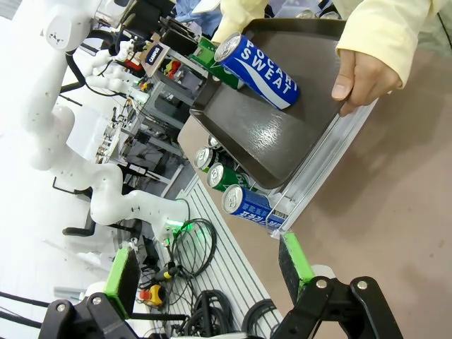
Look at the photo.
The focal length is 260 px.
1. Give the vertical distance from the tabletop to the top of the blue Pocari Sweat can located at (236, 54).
28.5 cm
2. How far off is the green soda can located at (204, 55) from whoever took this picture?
42.4 cm
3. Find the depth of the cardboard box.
227.4 cm
